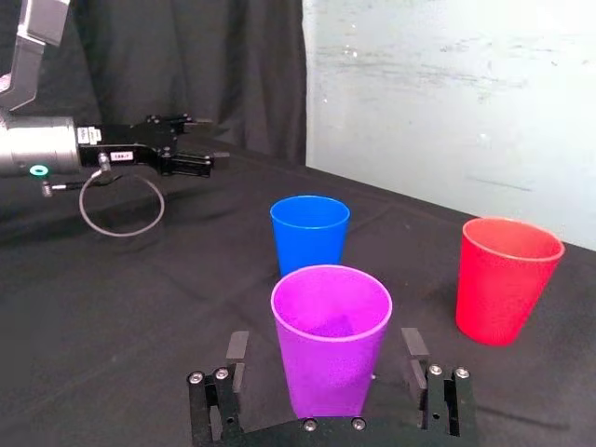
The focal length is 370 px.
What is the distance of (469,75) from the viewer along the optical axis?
0.695 m

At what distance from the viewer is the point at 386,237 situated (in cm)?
42.9

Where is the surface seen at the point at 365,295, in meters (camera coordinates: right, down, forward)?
(0.038, 0.039, 0.218)

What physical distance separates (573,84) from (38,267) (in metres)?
0.794

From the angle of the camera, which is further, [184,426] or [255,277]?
[255,277]

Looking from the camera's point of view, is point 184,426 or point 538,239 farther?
point 538,239

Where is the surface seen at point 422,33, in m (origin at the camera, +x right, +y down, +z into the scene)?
(0.242, -0.393, 0.728)

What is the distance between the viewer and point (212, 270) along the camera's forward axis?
36.5 cm

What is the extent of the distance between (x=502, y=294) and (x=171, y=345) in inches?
9.39

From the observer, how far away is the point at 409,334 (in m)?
0.172

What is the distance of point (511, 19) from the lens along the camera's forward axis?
0.623 metres

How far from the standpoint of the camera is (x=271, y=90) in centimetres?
92.8

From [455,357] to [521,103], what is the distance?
575 millimetres

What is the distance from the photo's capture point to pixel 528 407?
22.8 cm

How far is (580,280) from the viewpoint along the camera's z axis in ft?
1.156

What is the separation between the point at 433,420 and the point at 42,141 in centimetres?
38.8

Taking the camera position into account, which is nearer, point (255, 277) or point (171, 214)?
point (255, 277)
